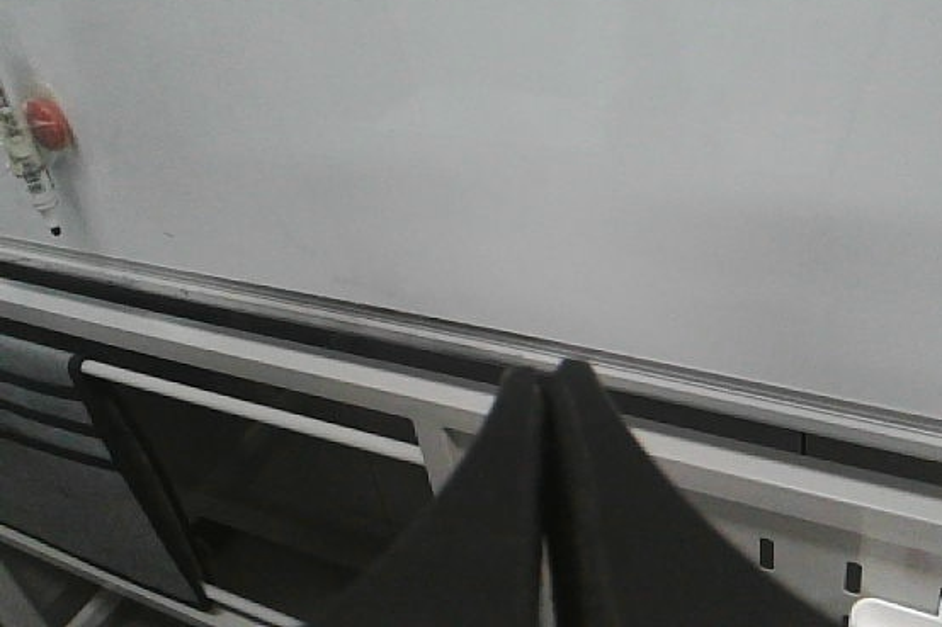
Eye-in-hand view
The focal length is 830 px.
Would the hand remain short of the rail at pixel 766,391 following a 27 cm forward move along its axis? True or false?
Answer:
False
Estimate the left/right move needed to align the gripper with the rail at pixel 766,391.
Answer:
Right: 9.3 cm
